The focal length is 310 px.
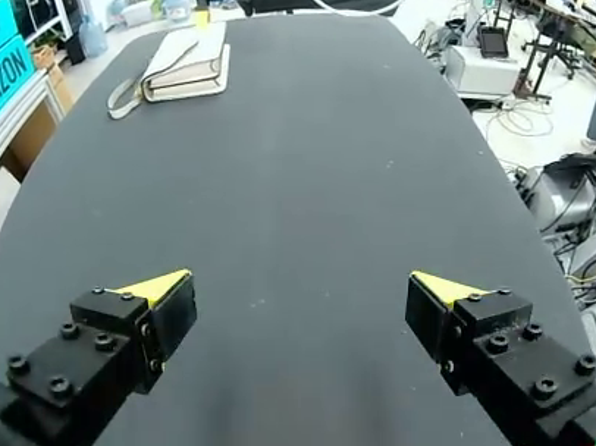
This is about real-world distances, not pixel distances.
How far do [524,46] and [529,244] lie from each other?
3.43m

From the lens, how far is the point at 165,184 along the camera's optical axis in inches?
13.30

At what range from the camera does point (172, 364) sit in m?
0.22

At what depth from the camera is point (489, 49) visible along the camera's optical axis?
1422 mm

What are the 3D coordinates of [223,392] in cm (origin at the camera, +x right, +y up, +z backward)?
(-5.6, -13.3, -21.1)

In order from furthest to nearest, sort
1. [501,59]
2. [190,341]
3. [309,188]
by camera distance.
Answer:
[501,59]
[309,188]
[190,341]

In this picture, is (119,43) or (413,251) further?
(119,43)

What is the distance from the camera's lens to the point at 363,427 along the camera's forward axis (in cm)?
19.1

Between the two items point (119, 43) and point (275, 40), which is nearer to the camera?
point (275, 40)

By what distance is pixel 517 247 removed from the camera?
0.27 m

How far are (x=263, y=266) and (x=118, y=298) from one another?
0.20 m

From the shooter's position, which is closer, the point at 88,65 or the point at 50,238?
the point at 50,238

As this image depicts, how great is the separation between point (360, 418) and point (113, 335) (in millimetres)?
196

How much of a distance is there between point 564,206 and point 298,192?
101.6cm

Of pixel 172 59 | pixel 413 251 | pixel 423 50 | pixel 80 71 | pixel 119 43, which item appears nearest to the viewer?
pixel 413 251

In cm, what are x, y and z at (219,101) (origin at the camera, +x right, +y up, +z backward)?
(-12.0, 18.0, -43.3)

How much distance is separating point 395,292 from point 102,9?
466.6 cm

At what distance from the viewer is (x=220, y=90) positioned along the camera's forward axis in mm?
446

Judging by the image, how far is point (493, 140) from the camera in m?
1.47

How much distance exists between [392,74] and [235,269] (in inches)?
16.14

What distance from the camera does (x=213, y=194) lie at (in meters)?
0.33

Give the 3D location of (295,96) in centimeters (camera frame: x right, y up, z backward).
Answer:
(-0.3, 18.6, -43.1)

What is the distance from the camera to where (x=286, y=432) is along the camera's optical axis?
19.2cm
